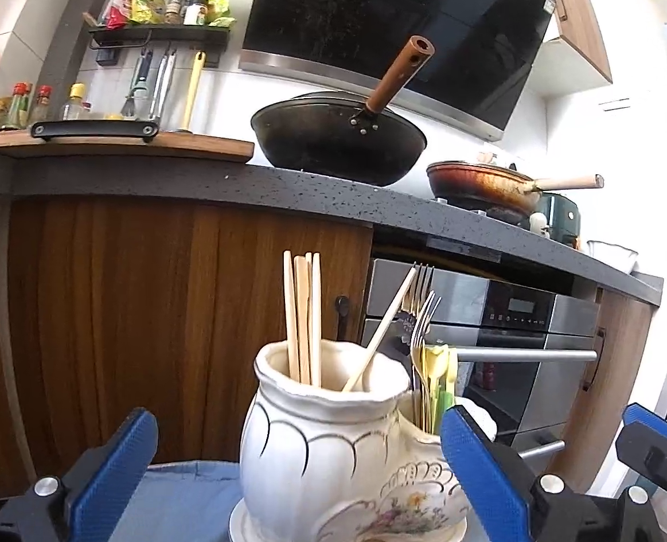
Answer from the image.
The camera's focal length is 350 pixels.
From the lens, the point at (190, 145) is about 305 mm away.
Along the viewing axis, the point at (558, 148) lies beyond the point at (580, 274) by 648 mm.
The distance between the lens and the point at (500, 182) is 738 mm.
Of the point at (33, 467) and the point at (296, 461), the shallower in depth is the point at (296, 461).
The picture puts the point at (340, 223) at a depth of 424 mm.
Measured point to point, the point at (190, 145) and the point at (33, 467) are 506 mm apart.
